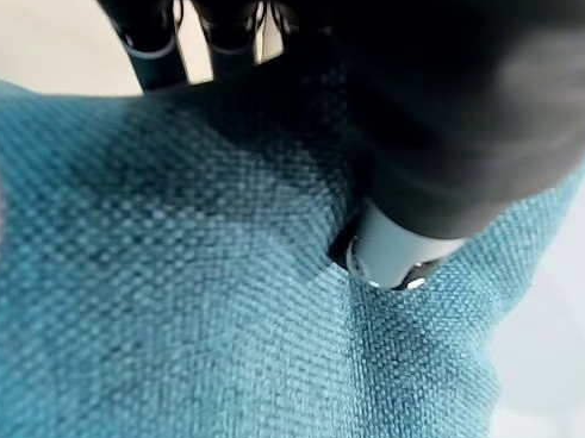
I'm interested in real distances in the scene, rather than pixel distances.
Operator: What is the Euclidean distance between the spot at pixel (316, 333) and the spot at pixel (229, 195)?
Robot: approximately 4.8 cm
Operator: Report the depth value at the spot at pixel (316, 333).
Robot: approximately 10.5 cm
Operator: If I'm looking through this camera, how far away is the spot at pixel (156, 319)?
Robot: approximately 8.1 cm
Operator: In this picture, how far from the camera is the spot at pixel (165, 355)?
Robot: approximately 8.3 cm
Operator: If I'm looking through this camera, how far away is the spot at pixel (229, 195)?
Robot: approximately 8.6 cm
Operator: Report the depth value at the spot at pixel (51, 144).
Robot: approximately 7.9 cm
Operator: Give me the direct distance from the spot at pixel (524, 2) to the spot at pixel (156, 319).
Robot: approximately 8.2 cm
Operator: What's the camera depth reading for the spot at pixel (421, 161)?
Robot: approximately 6.6 cm
